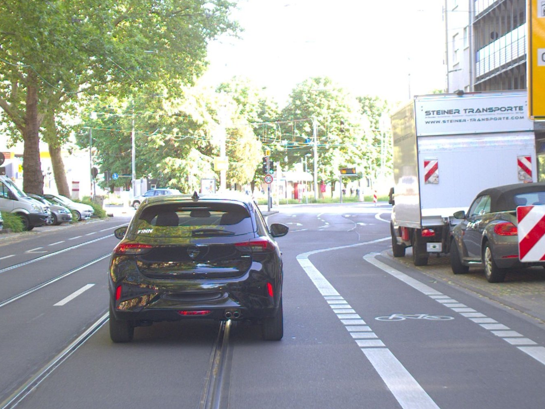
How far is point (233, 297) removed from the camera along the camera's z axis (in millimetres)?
12507

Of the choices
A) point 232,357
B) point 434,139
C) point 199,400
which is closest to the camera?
point 199,400

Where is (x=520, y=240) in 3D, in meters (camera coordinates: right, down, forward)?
(3.38, 0.48, 19.09)

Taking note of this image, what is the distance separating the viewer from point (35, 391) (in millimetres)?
10864

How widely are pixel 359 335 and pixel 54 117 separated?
59.8 meters

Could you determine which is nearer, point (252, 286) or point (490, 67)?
point (252, 286)

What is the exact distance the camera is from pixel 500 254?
70.4 feet

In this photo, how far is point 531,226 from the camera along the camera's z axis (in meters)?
19.1

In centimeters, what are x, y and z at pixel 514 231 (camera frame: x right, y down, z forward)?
(368, 41, 2131)

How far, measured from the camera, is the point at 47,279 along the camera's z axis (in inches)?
939

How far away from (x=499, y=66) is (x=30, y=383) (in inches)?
2038

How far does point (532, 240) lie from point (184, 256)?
7.55 meters

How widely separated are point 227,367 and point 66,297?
7.97 metres

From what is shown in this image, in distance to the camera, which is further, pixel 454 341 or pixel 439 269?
pixel 439 269

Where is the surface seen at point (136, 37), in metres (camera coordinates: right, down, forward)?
(-6.67, -8.08, 68.36)

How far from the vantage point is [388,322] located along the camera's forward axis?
51.2 ft

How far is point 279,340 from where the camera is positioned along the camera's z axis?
13256mm

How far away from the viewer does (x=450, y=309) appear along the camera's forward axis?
17.2 metres

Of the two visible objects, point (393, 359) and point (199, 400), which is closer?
point (199, 400)

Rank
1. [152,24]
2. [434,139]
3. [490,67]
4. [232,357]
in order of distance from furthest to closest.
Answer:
[152,24], [490,67], [434,139], [232,357]

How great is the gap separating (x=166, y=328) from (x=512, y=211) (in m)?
7.20

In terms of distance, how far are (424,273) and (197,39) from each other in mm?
54635

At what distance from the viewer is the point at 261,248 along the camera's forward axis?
1287 centimetres
